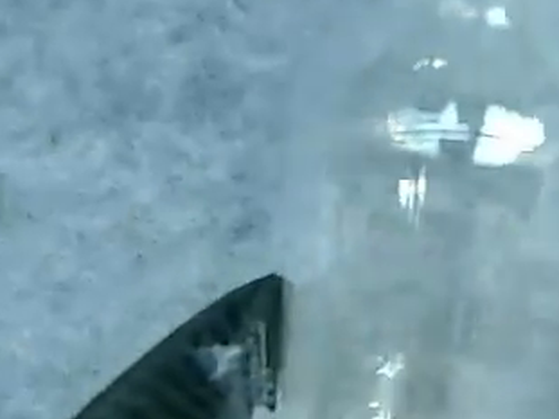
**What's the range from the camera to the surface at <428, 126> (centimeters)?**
Depth: 12.1 centimeters.

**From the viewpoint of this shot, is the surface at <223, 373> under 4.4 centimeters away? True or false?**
false

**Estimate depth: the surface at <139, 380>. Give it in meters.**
That's 0.100 meters.

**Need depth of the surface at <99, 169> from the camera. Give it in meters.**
It's roughly 0.143 meters from the lens.

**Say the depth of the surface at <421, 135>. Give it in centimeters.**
Its depth is about 12.2 centimeters.

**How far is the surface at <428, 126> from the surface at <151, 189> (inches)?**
Straight line: 2.0 inches.

